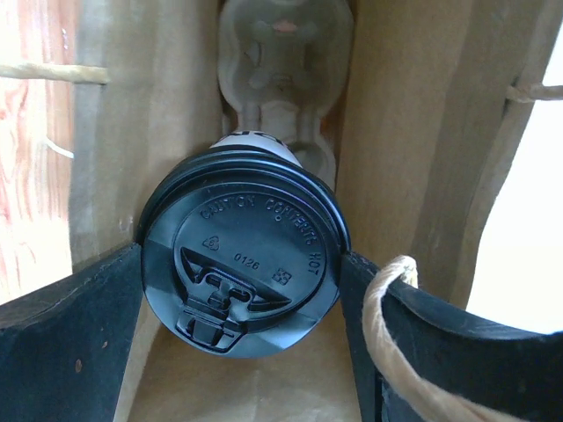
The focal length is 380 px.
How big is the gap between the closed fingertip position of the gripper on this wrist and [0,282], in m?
0.225

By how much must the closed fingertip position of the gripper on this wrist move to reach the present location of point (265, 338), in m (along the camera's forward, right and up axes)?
(0.001, 0.010, -0.034)

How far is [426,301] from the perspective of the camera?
9.2 centimetres

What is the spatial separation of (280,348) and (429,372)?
0.087 meters

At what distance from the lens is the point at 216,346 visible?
0.151m

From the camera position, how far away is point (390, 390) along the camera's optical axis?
0.091 m

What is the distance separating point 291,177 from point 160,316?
0.245ft

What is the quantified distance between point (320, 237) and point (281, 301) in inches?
1.17

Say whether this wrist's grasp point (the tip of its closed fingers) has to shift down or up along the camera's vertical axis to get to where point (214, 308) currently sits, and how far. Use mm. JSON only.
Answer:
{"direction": "down", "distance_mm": 21}

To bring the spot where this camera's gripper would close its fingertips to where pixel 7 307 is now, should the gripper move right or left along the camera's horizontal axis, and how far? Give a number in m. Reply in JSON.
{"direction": "left", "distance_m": 0.047}

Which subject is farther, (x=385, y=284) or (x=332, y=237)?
(x=332, y=237)

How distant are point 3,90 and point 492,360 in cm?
29.3

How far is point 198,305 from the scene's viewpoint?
0.145m

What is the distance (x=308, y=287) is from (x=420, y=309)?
0.201ft

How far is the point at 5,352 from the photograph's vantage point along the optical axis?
0.063 meters

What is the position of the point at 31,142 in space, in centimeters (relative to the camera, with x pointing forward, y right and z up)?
(25.2, -17.6, 4.8)

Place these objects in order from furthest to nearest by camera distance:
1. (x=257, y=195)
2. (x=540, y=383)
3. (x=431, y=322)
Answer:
1. (x=257, y=195)
2. (x=431, y=322)
3. (x=540, y=383)

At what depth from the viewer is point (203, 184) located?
0.131 m

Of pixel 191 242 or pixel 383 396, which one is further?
pixel 191 242

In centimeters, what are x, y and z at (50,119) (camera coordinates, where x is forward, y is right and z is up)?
(25.6, -16.4, 6.5)

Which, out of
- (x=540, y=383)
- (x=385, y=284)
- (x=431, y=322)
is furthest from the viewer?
(x=385, y=284)

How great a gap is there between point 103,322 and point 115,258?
0.023 m

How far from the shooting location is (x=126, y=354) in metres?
0.124

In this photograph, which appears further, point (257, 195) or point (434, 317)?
point (257, 195)

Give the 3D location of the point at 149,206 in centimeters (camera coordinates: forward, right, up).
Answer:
(13.6, -4.9, 0.2)

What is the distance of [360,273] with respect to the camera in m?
0.117

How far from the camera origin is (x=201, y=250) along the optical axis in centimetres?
13.9
